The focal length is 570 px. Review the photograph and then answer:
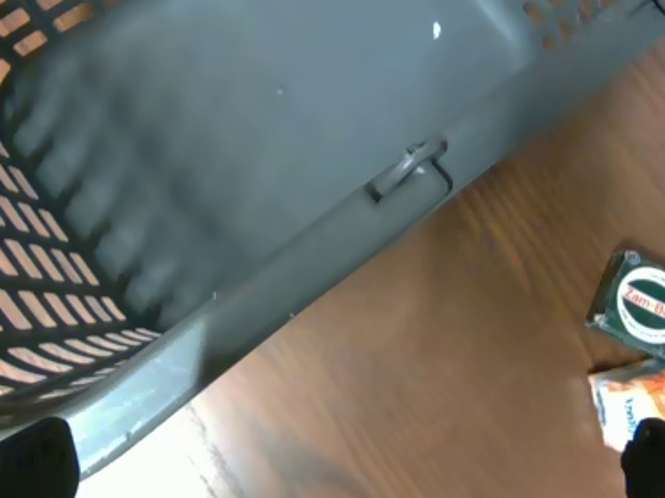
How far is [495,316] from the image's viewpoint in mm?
423

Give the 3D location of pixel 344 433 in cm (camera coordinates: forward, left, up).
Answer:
(40.3, -0.9, -13.1)

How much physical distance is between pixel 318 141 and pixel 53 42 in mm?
210

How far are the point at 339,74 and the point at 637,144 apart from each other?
0.810 ft

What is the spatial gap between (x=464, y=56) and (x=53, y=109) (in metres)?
0.32

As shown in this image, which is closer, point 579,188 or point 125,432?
point 125,432

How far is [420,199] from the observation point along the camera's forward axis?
167mm

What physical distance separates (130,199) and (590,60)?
33.9 centimetres

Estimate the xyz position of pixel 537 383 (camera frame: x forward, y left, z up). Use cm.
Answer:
(41.6, -15.2, -9.9)

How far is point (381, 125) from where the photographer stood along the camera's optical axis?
44.0cm

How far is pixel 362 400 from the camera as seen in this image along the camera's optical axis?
407mm

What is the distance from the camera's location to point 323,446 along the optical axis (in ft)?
1.31

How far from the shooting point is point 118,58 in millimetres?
435

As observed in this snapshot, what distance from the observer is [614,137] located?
45.3cm

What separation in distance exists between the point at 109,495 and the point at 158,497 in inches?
1.31

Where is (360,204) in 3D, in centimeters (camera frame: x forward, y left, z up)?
(16.6, -0.8, 1.3)

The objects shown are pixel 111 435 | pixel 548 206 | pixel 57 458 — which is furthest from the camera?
pixel 548 206

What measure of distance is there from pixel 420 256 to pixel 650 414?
0.19 meters

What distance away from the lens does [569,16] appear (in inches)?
15.98

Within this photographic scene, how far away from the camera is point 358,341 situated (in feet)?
1.36

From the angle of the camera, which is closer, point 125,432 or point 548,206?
point 125,432

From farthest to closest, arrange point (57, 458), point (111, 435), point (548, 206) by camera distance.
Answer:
point (548, 206) → point (111, 435) → point (57, 458)

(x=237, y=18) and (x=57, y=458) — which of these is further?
(x=237, y=18)
